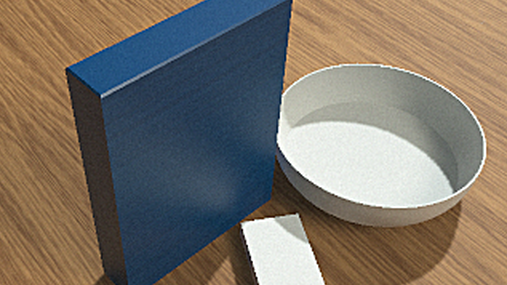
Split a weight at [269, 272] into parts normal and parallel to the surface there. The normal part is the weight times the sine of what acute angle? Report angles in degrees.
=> 90 deg
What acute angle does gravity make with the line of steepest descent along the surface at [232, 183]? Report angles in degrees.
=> 0 deg
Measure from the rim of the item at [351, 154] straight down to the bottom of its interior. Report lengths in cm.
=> 2.4 cm
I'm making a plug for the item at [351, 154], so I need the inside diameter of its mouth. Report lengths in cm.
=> 11.4 cm
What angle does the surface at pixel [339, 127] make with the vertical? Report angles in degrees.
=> 90 deg
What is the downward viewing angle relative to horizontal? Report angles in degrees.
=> 44 deg
